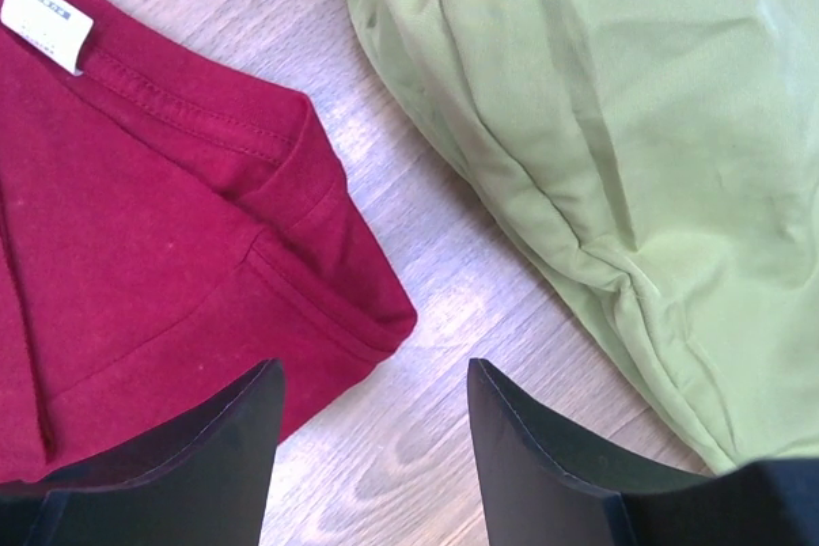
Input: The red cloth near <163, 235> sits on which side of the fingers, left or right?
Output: Left
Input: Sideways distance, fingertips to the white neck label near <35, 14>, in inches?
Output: 4.4 inches to the left
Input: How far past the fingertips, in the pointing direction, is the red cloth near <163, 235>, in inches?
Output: ~2.5 inches
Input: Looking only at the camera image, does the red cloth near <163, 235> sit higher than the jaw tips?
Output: Yes
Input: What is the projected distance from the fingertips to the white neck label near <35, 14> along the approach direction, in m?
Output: ~0.104 meters
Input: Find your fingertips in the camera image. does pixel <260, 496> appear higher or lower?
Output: Lower
